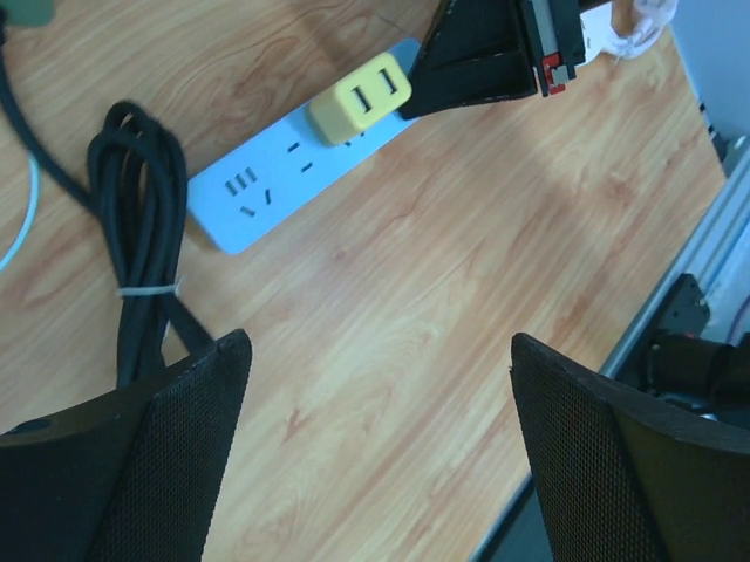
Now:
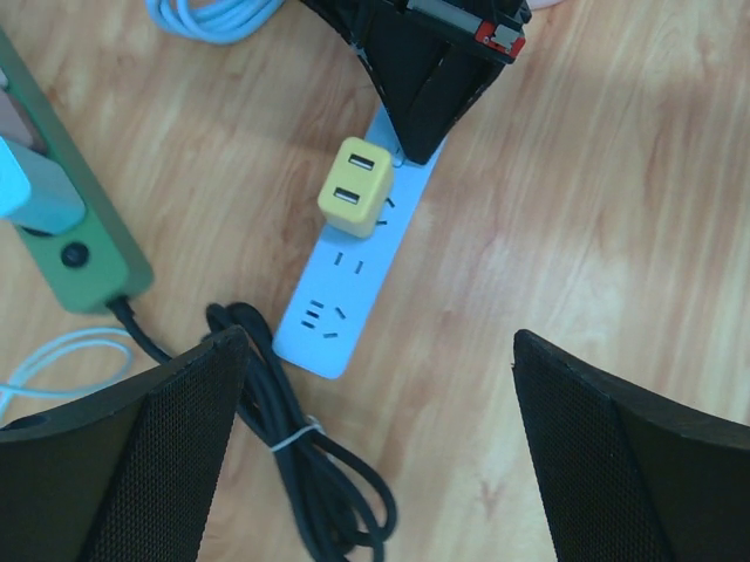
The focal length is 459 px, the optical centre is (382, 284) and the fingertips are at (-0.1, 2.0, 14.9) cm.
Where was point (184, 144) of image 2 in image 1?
out of view
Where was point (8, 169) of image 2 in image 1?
out of view
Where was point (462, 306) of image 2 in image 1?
[357, 253]
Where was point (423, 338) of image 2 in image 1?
[312, 262]
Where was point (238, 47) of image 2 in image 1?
out of view
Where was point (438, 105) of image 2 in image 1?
[460, 85]
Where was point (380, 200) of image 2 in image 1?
[372, 123]
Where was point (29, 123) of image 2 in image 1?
out of view
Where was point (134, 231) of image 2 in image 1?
out of view
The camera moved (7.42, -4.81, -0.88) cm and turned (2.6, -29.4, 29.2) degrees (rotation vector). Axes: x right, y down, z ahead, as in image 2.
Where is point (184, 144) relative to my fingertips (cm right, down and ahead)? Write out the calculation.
In image 1: out of view, so can't triangulate
Depth ≈ 29.8 cm
Right of the camera ≈ -13.0 cm
Down from the camera ≈ -9.2 cm
Offset = (right, down, depth) - fingertips = (-13.0, -9.2, 29.8) - (-0.1, 2.0, 14.9) = (-12.9, -11.2, 14.9) cm
Would the fingertips close on that exact spot? no
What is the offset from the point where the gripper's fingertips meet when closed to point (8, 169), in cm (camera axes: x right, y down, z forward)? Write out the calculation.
In image 1: out of view, so can't triangulate
Depth ≈ 22.3 cm
Right of the camera ≈ -18.5 cm
Down from the camera ≈ -5.7 cm
Offset = (right, down, depth) - fingertips = (-18.5, -5.7, 22.3) - (-0.1, 2.0, 14.9) = (-18.4, -7.7, 7.4) cm
Would the fingertips close on that exact spot? no
